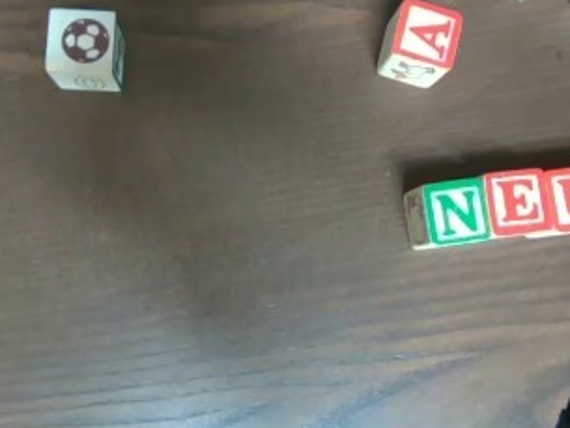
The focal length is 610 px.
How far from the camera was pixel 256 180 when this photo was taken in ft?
1.012

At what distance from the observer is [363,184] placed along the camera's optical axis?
0.315 m

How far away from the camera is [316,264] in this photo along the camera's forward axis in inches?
12.12

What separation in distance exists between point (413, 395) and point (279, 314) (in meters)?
0.079

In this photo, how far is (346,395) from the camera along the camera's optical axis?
303mm

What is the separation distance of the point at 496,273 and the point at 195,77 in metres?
0.186

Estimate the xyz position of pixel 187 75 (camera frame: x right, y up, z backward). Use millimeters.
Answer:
(-50, 71, -310)

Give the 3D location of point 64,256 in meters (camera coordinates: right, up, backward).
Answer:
(-0.108, -0.021, -0.293)

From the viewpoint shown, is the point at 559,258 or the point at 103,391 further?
the point at 559,258

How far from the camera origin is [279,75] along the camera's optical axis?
0.316m

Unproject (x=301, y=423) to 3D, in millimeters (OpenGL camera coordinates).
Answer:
(8, -102, -299)

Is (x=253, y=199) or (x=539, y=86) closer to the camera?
(x=253, y=199)

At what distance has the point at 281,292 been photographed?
0.304 meters

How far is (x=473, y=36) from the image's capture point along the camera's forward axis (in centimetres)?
33.2

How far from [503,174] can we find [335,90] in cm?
9.4

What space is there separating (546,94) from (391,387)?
0.583 feet

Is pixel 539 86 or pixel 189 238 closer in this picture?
pixel 189 238

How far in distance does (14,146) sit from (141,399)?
139 millimetres

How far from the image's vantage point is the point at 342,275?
30.9 cm

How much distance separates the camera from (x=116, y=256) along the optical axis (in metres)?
0.296

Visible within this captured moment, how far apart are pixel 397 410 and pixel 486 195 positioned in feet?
0.376
